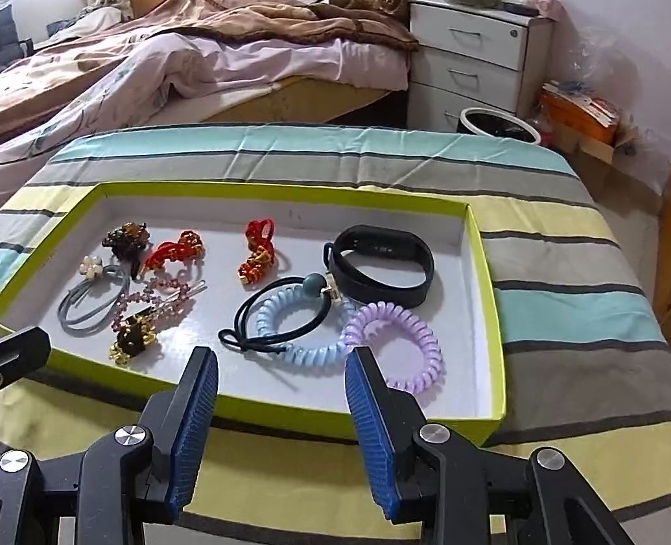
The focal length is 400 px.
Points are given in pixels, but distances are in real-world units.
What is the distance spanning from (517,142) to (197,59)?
0.690m

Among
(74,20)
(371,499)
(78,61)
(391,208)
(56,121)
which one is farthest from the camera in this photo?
(74,20)

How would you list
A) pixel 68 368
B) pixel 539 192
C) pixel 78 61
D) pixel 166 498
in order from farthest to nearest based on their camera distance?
pixel 78 61 > pixel 539 192 > pixel 68 368 > pixel 166 498

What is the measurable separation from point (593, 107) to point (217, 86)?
1.217 metres

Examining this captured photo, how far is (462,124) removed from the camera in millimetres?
1003

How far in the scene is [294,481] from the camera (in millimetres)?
156

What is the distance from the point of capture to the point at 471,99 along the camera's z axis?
1129 millimetres

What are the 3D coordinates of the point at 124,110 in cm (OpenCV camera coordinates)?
(-38.5, -30.4, 62.3)

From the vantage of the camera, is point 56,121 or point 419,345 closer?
point 419,345

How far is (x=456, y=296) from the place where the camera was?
0.233m

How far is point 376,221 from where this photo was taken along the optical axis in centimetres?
26.2

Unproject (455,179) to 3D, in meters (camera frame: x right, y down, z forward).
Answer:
(0.105, -0.079, 0.328)

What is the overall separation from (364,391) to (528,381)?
0.439ft

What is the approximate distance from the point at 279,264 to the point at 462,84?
1138mm

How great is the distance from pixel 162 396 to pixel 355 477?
104 mm

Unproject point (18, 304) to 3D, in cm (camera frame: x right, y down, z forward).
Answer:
(-19.9, 2.3, 19.4)

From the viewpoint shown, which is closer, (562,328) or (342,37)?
(562,328)

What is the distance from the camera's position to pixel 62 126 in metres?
0.532

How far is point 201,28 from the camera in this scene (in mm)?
802

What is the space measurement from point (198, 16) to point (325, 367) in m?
1.920

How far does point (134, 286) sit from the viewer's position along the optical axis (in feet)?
0.755

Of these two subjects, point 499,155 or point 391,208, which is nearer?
point 391,208

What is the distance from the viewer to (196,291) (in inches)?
9.02
